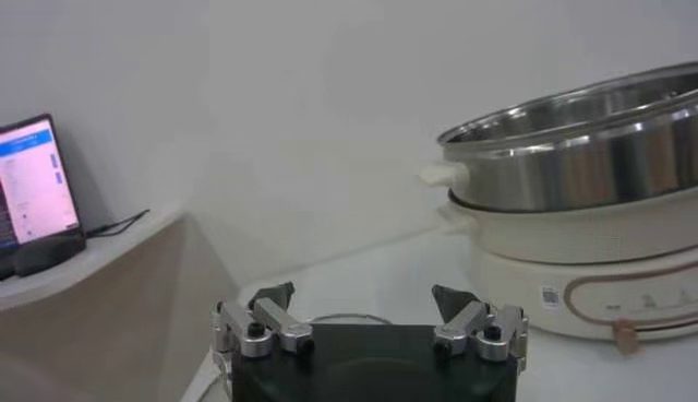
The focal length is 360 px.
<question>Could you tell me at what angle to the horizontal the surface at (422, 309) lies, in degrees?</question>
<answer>0°.</answer>
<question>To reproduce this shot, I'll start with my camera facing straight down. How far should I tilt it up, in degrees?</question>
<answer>75°.</answer>
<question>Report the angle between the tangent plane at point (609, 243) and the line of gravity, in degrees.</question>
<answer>4°.</answer>
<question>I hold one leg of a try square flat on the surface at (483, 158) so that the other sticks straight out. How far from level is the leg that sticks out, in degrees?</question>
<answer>5°.</answer>
